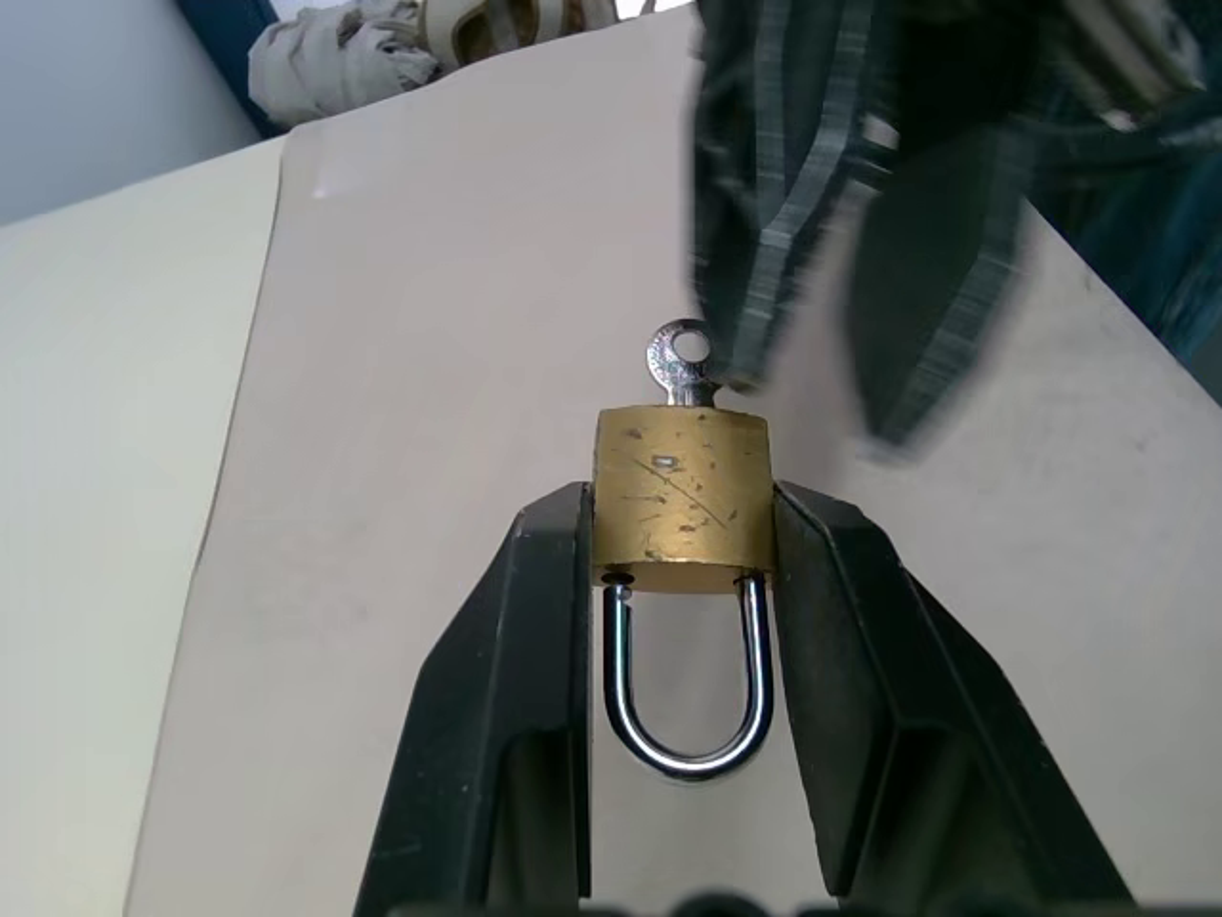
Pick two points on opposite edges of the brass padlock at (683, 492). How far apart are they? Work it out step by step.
Real span ≈ 6.1 cm
Endpoints: (683, 319), (683, 778)
Span in the image = 778 − 319 = 459 px
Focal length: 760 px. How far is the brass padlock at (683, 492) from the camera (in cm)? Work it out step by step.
Depth = focal length × real span ÷ span in the image = 760 × 6.1 ÷ 459 = 10.1 cm
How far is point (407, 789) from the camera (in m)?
0.060
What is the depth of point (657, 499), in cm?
9.5
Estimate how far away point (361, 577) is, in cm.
26.5
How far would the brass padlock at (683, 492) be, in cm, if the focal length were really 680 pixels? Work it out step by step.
Depth = focal length × real span ÷ span in the image = 680 × 6.1 ÷ 459 = 9.0 cm
